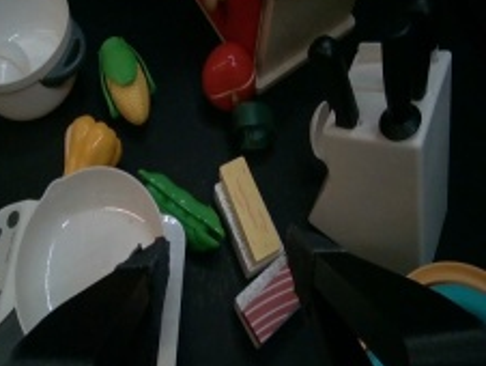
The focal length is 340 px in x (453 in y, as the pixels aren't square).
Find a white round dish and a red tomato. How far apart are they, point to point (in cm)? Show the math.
White round dish: pixel (11, 31), depth ≈ 36.1 cm
Red tomato: pixel (226, 74), depth ≈ 33.1 cm
Offset across the image ≈ 23.5 cm
Depth offset = 36.1 - 33.1 = 3.0 cm
Distance = √(offset across the image² + depth offset²) = √(23.5² + 3.0²) = 23.7 cm
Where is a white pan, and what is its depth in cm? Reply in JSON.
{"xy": [82, 246], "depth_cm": 26.7}
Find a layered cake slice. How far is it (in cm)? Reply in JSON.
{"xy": [259, 235], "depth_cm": 29.0}
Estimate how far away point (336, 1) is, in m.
0.355
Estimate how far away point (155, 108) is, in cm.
36.3
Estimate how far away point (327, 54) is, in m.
0.198
